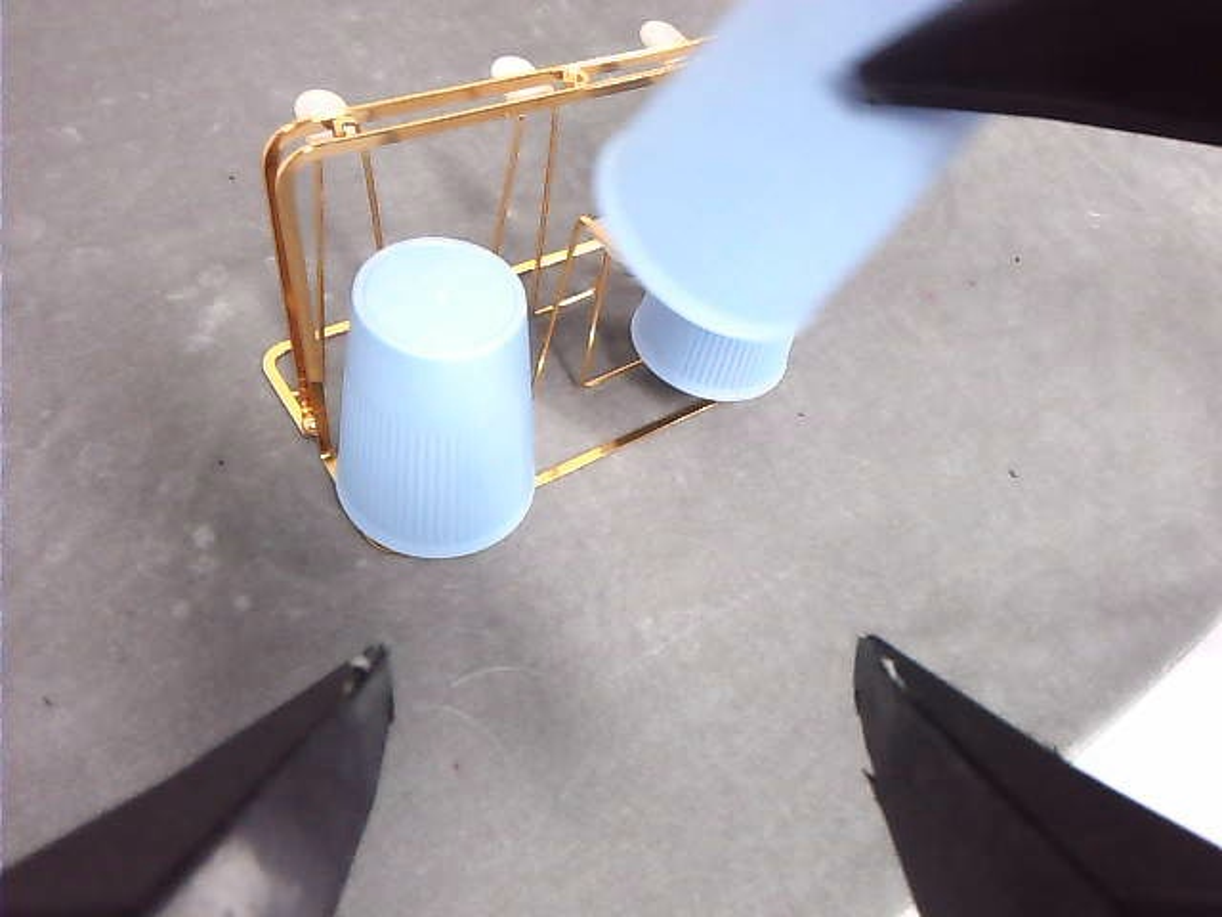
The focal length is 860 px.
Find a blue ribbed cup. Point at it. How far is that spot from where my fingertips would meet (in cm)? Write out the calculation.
Where the fingertips would meet: pixel (632, 668), depth ~ 12.3 cm
Blue ribbed cup: pixel (434, 482), depth ~ 31.9 cm
Forward = object depth - fingertip depth = 31.9 - 12.3 = 19.6 cm
Right of the fingertips ~ -7.1 cm
Down from the fingertips ~ -2.1 cm
Distance = sqrt(forward**2 + right**2 + down**2) = sqrt(19.6**2 + (-7.1)**2 + (-2.1)**2) = 21.0 cm
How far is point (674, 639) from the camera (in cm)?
40.4
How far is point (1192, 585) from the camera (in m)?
0.489
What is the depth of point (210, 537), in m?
0.381
